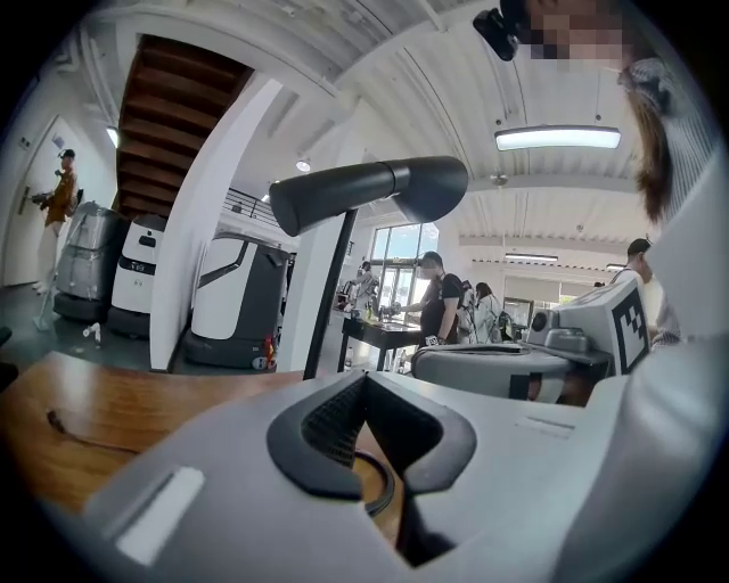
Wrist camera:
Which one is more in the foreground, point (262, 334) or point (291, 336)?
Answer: Should be point (291, 336).
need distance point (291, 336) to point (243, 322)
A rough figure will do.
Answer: approx 18 inches
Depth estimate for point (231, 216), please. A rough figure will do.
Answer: That's 188 inches.
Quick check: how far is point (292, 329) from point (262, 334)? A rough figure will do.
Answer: That's roughly 16 inches.
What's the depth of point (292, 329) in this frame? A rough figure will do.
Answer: I'd say 41 inches.
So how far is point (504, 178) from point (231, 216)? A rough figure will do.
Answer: Estimated: 277 inches.
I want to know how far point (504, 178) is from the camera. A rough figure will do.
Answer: The camera is 51 inches from point (504, 178).
